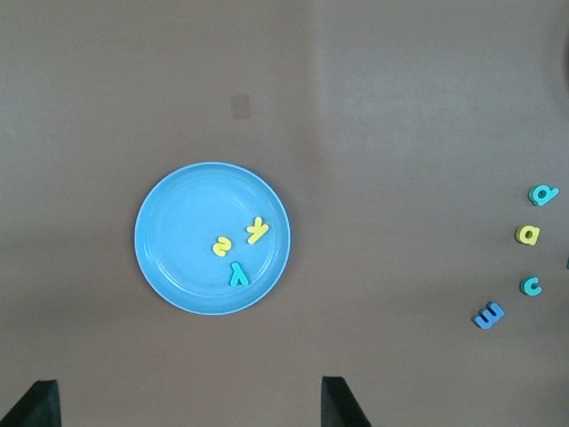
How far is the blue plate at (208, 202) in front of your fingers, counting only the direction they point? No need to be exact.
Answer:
0.42 m
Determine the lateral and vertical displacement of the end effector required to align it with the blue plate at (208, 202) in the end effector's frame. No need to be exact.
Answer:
0.01 m to the left, 0.05 m up
